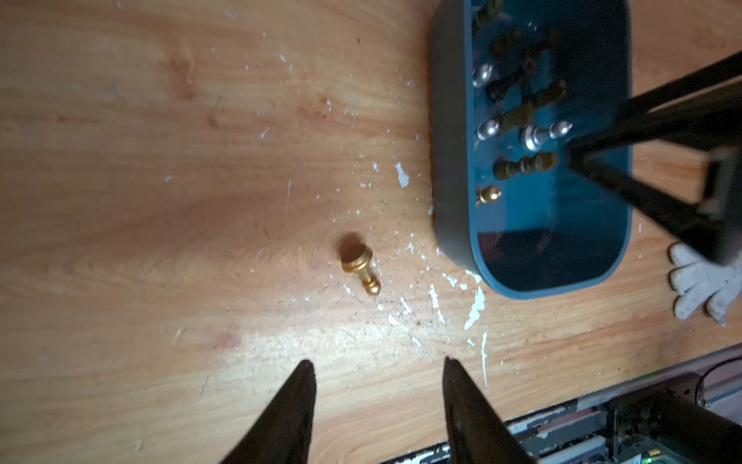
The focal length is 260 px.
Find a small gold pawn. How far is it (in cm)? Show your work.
Pixel: (356, 258)
Edge pixels: (353, 246), (365, 289)
Size in the image = √((365 − 353)² + (289 − 246)²) = 45 px
True size ≈ 3.5 cm
Distance from the camera = focal length × true size ÷ size in the image = 260 × 3.5 ÷ 45 = 20.2 cm
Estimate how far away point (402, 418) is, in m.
0.227
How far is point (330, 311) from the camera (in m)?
0.205
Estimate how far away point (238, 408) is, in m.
0.185
